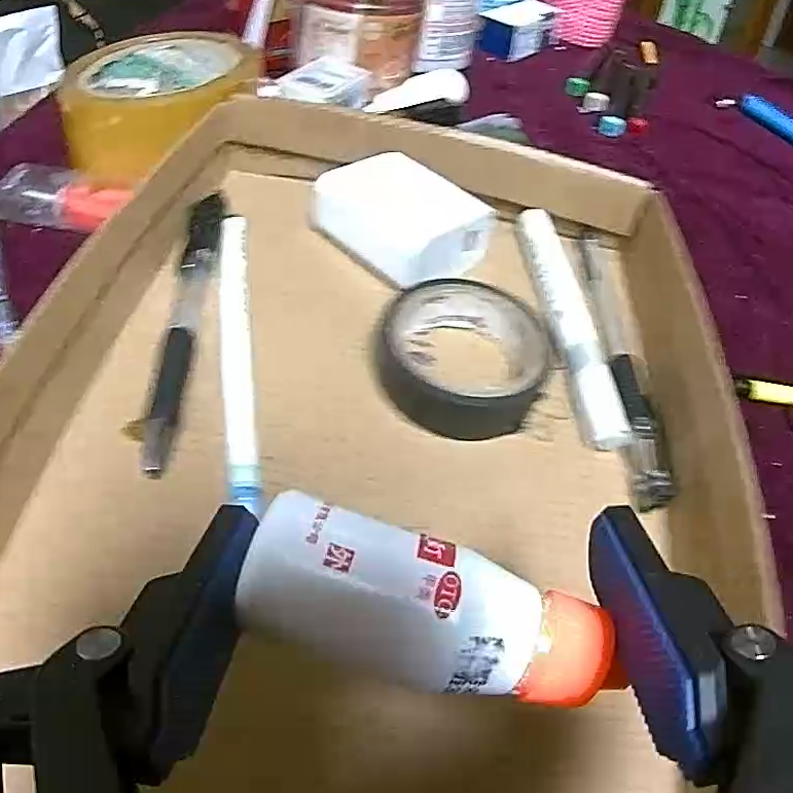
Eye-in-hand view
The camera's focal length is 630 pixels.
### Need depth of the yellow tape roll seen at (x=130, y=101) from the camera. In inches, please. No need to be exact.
approximately 10 in

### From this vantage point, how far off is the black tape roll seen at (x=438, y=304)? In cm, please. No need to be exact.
approximately 23 cm

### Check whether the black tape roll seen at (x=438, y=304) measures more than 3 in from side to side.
nope

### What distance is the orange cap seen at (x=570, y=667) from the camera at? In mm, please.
approximately 97 mm

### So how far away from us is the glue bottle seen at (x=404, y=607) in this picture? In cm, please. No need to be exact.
approximately 9 cm

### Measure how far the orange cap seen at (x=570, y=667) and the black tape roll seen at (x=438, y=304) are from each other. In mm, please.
approximately 150 mm

